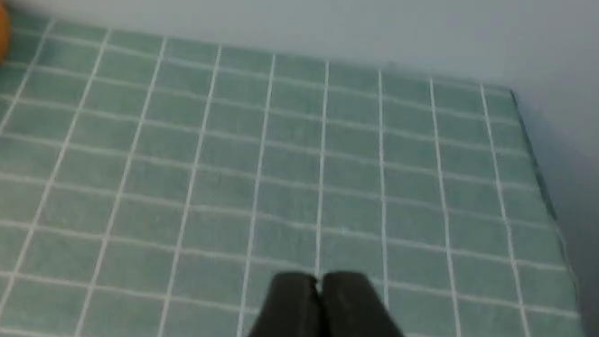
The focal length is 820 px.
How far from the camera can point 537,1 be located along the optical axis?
26.61 inches

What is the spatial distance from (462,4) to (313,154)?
0.600 feet

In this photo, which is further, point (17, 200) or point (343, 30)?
point (343, 30)

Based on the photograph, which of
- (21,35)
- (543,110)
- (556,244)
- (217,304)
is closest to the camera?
(217,304)

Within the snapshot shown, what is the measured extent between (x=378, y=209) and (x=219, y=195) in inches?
4.63

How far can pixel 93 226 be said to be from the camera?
1.817ft

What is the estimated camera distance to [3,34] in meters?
0.627

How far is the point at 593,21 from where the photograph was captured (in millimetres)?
688

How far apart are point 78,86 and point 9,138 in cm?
7.6

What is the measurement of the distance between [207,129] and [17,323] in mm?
213

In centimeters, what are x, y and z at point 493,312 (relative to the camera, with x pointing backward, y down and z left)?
(-56.3, 9.7, -13.1)

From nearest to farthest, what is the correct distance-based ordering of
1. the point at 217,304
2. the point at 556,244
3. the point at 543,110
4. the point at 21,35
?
the point at 217,304, the point at 556,244, the point at 21,35, the point at 543,110

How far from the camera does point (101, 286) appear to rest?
523 millimetres

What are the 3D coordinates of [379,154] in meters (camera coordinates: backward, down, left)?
(-0.653, -0.011, -0.064)

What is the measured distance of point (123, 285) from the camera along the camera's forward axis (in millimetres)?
525

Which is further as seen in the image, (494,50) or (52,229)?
(494,50)

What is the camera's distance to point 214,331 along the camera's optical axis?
515 mm

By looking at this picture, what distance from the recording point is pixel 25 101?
62.6 cm

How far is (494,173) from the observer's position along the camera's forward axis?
2.166 feet

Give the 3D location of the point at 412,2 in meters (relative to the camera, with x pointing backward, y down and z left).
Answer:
(-0.681, -0.139, -0.095)

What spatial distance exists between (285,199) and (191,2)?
203 millimetres

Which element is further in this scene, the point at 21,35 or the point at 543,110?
the point at 543,110
